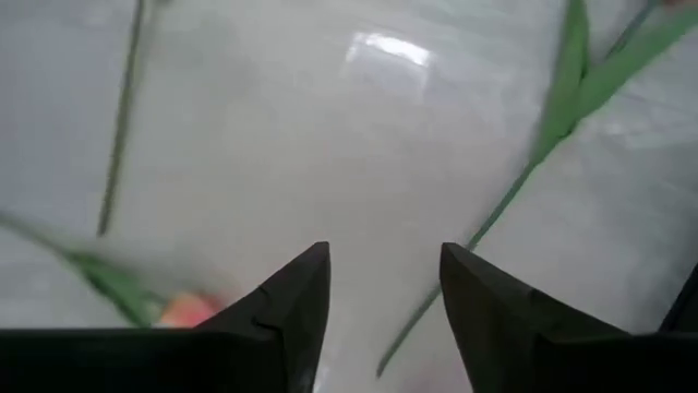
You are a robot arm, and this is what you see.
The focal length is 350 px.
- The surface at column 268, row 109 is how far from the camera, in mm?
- 241mm.
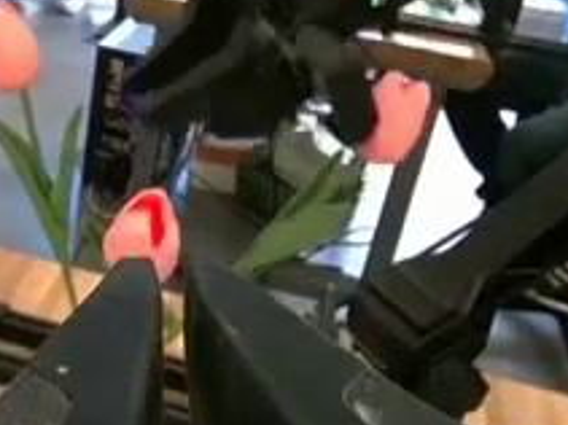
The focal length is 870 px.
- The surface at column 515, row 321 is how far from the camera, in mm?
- 2532mm.
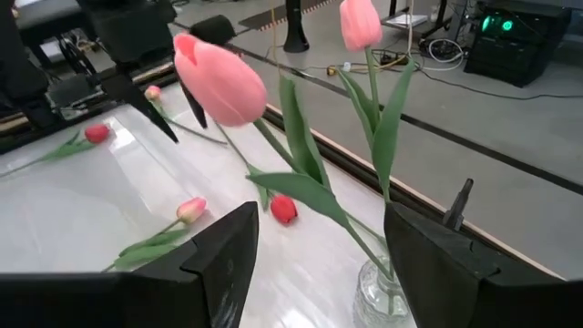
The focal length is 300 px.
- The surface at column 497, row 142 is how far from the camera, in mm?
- 1814mm.
